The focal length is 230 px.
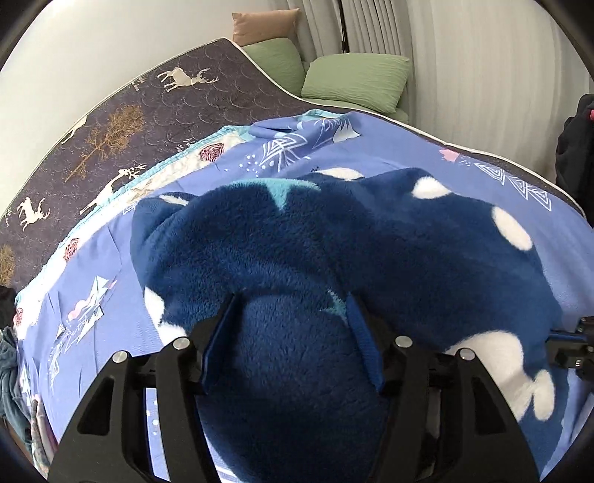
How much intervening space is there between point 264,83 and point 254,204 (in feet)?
3.398

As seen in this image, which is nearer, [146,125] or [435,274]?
[435,274]

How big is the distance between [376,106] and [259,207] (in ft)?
2.861

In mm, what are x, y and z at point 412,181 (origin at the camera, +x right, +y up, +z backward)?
(81, 41, -139)

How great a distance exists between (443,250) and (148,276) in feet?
0.542

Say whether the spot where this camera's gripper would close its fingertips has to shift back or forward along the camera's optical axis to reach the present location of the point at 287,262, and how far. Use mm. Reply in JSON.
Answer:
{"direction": "back", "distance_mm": 25}

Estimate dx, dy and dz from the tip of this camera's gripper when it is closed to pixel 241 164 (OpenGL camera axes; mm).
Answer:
(-84, 158, -214)

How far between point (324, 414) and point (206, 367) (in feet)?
0.150

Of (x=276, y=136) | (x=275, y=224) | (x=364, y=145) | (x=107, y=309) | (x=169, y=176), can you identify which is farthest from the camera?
(x=169, y=176)

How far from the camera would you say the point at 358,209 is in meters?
0.123

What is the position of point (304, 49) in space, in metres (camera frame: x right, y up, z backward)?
(0.062, 1.167, -1.033)

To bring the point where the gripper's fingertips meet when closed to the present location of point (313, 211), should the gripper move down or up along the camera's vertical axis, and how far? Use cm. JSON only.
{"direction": "up", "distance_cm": 5.0}

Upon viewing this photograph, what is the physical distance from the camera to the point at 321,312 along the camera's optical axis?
0.094 m

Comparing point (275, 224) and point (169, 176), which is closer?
point (275, 224)

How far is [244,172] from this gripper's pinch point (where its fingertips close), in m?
0.261

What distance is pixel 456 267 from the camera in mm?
97

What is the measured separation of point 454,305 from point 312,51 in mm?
1487

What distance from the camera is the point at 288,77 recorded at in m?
0.981

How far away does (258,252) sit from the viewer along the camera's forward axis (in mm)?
108

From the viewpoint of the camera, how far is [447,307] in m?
0.091

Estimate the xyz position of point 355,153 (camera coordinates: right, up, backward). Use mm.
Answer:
(96, 137, -333)

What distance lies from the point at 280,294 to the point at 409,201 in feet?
0.315

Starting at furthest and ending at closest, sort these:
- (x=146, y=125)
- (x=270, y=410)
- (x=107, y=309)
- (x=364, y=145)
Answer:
(x=146, y=125)
(x=364, y=145)
(x=107, y=309)
(x=270, y=410)

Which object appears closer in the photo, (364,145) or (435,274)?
(435,274)

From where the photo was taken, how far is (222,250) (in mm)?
110

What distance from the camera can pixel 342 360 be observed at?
7.8 cm

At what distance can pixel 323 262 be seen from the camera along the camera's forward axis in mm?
107
